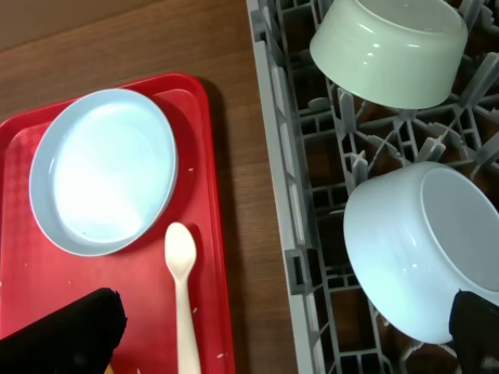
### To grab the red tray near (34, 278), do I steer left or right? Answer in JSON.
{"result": "left"}

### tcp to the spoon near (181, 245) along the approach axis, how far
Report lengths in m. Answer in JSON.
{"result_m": 0.218}

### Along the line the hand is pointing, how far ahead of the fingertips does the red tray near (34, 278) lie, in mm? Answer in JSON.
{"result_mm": 237}

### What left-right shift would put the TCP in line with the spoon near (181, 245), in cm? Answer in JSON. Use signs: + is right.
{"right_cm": -10.4}

